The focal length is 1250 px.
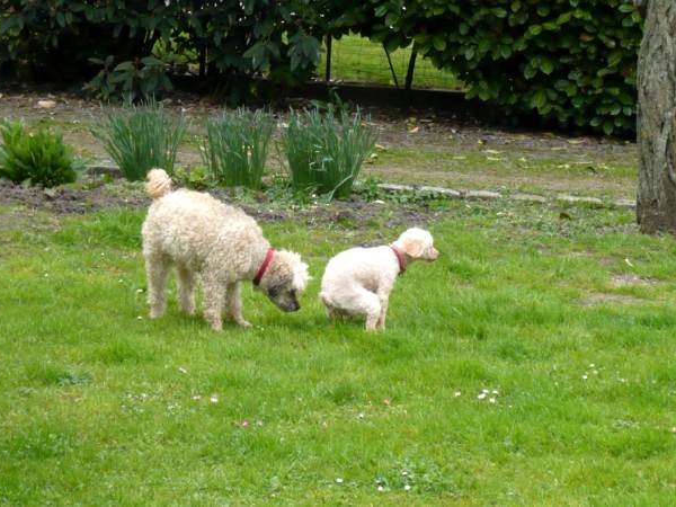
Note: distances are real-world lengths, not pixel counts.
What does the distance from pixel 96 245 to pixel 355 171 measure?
2.61 metres

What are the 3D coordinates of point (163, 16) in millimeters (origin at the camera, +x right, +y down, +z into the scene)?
(-2256, -3075, 16299)

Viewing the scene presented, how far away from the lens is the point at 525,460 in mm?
5905

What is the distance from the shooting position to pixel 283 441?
6.04 m

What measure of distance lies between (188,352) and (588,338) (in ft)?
8.11

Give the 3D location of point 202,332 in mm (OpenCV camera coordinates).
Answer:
(-846, 495, 7829)

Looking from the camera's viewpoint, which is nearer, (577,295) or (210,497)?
(210,497)

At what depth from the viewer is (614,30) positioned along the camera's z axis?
15.4 meters

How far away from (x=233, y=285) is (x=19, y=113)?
8922 millimetres

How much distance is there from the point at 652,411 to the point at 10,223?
18.9 feet

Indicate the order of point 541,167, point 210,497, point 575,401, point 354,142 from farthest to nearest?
1. point 541,167
2. point 354,142
3. point 575,401
4. point 210,497

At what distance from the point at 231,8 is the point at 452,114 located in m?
3.44

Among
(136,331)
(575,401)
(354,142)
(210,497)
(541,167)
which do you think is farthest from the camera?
(541,167)

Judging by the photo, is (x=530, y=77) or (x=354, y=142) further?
(x=530, y=77)

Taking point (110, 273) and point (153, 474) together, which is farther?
point (110, 273)

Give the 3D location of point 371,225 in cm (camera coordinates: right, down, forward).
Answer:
(28, -23, 1048)

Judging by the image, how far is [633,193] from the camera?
12567 mm

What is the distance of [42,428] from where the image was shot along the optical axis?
20.1 feet

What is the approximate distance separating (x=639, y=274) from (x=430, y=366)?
2947 millimetres

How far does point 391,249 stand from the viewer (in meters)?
8.09

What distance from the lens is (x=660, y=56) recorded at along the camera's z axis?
10316mm

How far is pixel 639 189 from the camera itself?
419 inches

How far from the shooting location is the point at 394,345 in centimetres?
758
